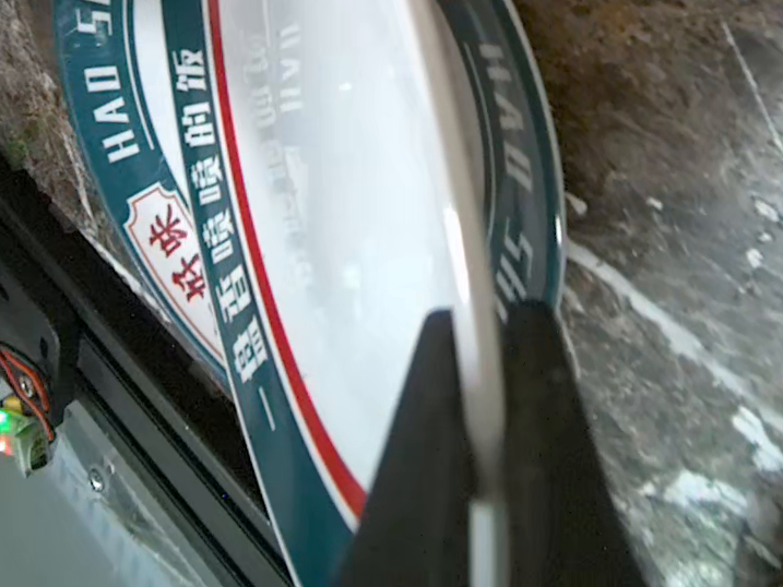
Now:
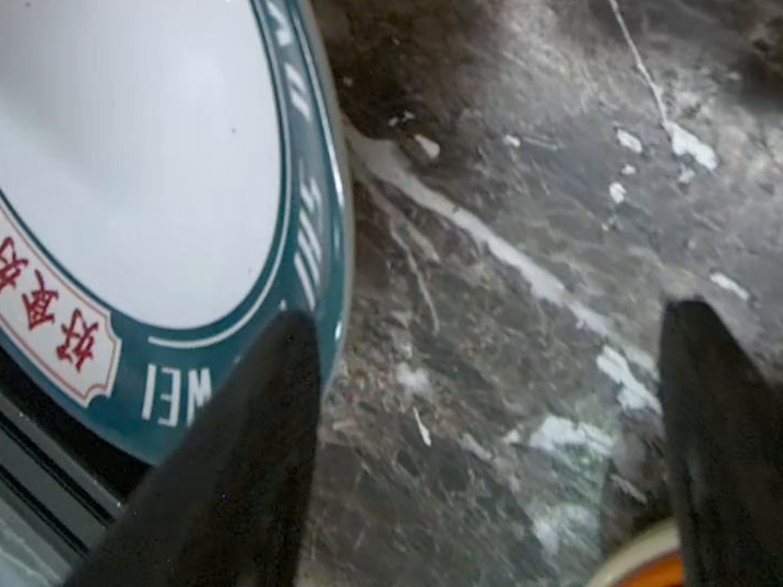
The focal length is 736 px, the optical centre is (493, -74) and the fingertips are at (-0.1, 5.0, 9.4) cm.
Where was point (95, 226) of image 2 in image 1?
[285, 249]
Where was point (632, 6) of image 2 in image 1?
[770, 87]
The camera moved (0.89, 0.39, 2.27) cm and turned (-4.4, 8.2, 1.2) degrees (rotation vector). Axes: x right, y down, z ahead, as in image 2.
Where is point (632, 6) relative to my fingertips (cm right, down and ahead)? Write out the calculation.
In image 1: (770, 87)
Lens distortion: small
Without the rotation = (770, 87) rotated by (4.4, -8.2, -1.2) degrees = (655, 19)
Disparity in x = 655 − 632 = 23 px
Pixels from centre = 655 − 493 = 162 px
Depth = (focal length × move right − pixels from centre × move ahead) / disparity = (736 × 0.89 − 162 × 2.27) / 23 = (655.04 − 367.74) / 23 = 287.3 / 23 = 12.5 cm
Right of the camera = (x − centre x) × depth / focal length = (632 − 493) × 12.5 / 736 = 2.4 cm
Down from the camera = (y − centre y) × depth / focal length = (6 − (-74)) × 12.5 / 736 = 1.4 cm
Offset = (right, down, depth) − fingertips = (2.4, 1.4, 12.5) − (-0.1, 5.0, 9.4) = (2.5, -3.6, 3.1) cm
If I closed now, would that point be between the fingertips? no
